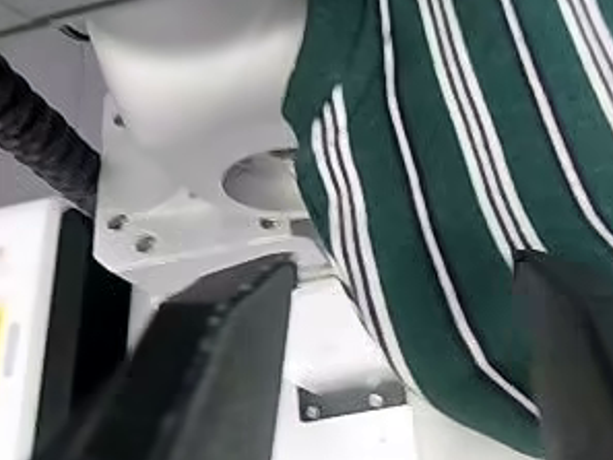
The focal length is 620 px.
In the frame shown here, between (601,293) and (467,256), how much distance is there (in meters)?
0.08

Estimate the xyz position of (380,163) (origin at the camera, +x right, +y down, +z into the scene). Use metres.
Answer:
(0.019, -0.017, 0.161)

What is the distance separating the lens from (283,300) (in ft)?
0.33

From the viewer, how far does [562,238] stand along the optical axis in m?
0.14

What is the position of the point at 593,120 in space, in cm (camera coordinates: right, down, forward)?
(7.3, -2.8, 15.3)

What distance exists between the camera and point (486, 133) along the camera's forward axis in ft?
0.52

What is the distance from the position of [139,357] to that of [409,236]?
0.315 ft

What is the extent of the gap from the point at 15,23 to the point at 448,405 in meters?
0.13

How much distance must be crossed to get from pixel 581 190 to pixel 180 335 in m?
0.12

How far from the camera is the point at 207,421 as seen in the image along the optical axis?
2.61 inches

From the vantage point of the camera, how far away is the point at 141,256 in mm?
302

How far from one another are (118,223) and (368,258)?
19.3 centimetres

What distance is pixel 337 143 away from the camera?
6.48 inches

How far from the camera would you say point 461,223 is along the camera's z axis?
151 millimetres

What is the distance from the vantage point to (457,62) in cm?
16.5

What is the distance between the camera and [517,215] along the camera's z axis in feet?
0.49

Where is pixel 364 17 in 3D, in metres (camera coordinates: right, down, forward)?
(0.016, -0.058, 0.174)
